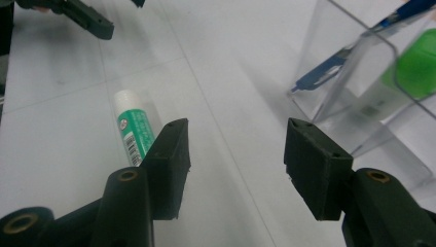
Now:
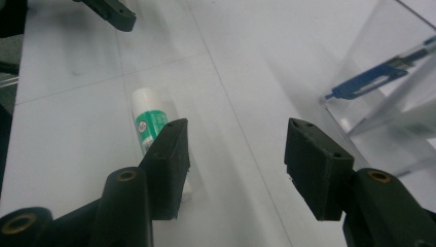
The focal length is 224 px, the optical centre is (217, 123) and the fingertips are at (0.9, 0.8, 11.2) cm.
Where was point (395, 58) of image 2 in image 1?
[342, 50]
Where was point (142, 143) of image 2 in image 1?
[123, 139]
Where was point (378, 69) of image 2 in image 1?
[331, 60]
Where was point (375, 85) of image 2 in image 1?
[331, 75]
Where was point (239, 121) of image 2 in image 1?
[214, 117]
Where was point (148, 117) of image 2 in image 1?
[128, 115]
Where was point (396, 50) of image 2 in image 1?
[341, 43]
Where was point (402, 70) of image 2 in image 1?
[347, 59]
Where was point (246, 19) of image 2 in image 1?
[219, 25]
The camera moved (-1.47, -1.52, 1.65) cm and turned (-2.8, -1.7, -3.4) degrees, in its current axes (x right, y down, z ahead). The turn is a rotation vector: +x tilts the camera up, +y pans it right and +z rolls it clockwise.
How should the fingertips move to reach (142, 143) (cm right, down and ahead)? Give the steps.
Same point in image 1: (123, 139)
Lens distortion: small
Without the rotation = (123, 139) rotated by (2.8, 1.7, 3.4) degrees = (130, 123)
Shift in y = 123 − 143 = -20 px
Pixels from centre = 123 − 123 = 0 px
Depth = (focal length × move down − pixels from centre × move ahead) / shift = (224 × (-1.52) − 0 × 1.65) / (-20) = (-340.48 − 0) / (-20) = -340.48 / (-20) = 17.0 cm
Right of the camera = (x − centre x) × depth / focal length = (142 − 217) × 17.0 / 224 = -5.7 cm
Down from the camera = (y − centre y) × depth / focal length = (143 − 123) × 17.0 / 224 = 1.5 cm
Offset = (right, down, depth) − fingertips = (-5.7, 1.5, 17.0) − (0.9, 0.8, 11.2) = (-6.6, 0.7, 5.8) cm
Would the fingertips close on that exact spot? no
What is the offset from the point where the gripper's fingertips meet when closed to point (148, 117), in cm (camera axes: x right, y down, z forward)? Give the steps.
Same point in image 1: (128, 115)
Lens distortion: small
Without the rotation = (128, 115) rotated by (2.8, 1.7, 3.4) degrees = (136, 99)
Shift in y = 99 − 117 = -18 px
Pixels from centre = 99 − 123 = -24 px
Depth = (focal length × move down − pixels from centre × move ahead) / shift = (224 × (-1.52) − (-24) × 1.65) / (-18) = (-340.48 − (-39.6)) / (-18) = -300.88 / (-18) = 16.7 cm
Right of the camera = (x − centre x) × depth / focal length = (148 − 217) × 16.7 / 224 = -5.1 cm
Down from the camera = (y − centre y) × depth / focal length = (117 − 123) × 16.7 / 224 = -0.4 cm
Offset = (right, down, depth) − fingertips = (-5.1, -0.4, 16.7) − (0.9, 0.8, 11.2) = (-6.0, -1.2, 5.5) cm
Would the fingertips close on that exact spot? no
